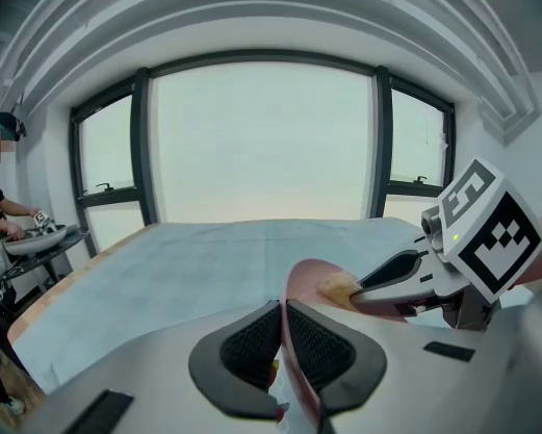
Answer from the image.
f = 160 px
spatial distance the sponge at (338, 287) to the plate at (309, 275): 4.2 cm
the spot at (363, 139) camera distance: 93.9 cm
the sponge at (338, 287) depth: 16.0 cm
